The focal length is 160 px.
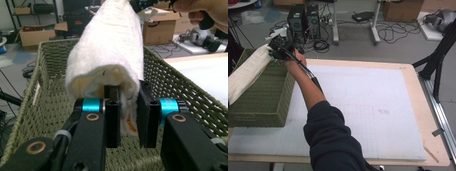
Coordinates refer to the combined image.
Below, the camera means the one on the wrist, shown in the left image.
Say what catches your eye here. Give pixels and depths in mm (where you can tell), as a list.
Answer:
- basket (191, 96): 248 mm
- cloth (110, 50)

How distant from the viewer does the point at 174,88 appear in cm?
28.9

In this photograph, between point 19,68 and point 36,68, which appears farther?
point 19,68

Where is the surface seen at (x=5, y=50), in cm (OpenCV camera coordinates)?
(-167.7, -53.4, 233.9)

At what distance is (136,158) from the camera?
0.265 meters

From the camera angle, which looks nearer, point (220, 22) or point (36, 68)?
point (220, 22)

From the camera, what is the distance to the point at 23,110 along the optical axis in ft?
0.670

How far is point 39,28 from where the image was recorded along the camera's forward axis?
244.9 cm

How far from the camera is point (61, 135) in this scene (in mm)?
63

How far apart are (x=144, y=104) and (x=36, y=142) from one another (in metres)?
0.053

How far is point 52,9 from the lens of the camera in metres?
2.667

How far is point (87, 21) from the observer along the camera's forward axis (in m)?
2.616

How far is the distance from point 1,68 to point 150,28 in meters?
2.178

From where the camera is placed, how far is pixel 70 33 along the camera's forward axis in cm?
262.6

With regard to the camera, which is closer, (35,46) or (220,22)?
(220,22)

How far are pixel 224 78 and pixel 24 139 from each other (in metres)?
0.560

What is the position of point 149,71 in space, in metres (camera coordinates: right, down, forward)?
(0.084, -0.033, 0.369)

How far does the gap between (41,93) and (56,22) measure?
277.7cm
